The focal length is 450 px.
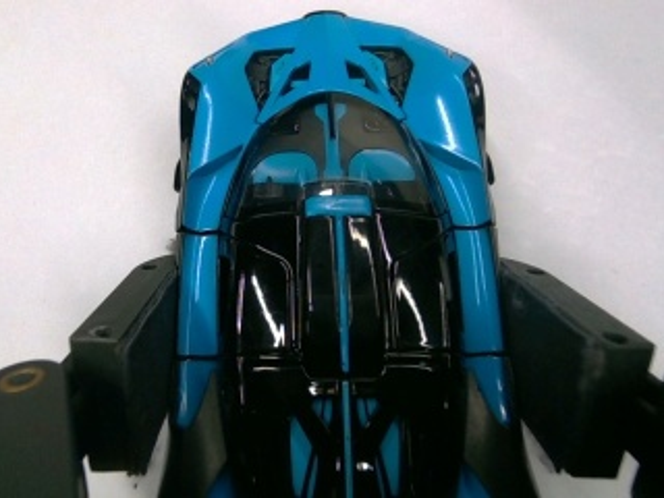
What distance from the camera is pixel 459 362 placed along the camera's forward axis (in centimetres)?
7.7

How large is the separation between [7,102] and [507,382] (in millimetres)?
143

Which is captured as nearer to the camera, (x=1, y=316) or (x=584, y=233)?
(x=1, y=316)

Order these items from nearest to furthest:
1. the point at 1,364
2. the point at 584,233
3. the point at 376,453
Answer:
the point at 376,453
the point at 1,364
the point at 584,233

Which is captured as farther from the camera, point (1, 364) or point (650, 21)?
point (650, 21)

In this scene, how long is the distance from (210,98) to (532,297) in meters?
0.07

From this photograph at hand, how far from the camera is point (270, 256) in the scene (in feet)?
0.25

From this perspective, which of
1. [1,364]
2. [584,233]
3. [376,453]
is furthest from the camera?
[584,233]

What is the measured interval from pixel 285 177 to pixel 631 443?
6.6cm

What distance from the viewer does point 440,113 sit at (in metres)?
0.09

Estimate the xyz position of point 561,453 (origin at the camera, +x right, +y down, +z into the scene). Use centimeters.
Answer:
(3.4, 3.1, 7.0)

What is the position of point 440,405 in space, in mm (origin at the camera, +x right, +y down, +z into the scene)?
(17, 25, 75)

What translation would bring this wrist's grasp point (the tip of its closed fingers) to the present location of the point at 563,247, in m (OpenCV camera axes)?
(0.061, -0.007, 0.010)

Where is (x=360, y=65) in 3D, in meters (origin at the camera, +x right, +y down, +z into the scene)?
(0.005, -0.036, 0.088)

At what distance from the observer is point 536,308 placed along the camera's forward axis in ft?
0.25

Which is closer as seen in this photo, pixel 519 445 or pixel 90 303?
pixel 519 445

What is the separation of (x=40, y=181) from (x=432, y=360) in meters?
0.11

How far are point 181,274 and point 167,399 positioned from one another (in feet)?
0.07

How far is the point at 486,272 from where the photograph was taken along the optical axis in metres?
0.08

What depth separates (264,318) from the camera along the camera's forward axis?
0.246 feet

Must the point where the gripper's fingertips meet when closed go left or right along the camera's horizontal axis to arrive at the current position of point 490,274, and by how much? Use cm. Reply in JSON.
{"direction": "right", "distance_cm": 2.9}

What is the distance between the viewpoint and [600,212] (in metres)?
0.12

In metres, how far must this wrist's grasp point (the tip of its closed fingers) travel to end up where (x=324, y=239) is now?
0.04

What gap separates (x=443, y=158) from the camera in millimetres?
84

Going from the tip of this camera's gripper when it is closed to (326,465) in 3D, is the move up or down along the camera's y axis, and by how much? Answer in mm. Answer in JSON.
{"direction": "down", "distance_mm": 27}

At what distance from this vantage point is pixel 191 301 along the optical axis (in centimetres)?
7.7

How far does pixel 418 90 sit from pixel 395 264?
0.114ft
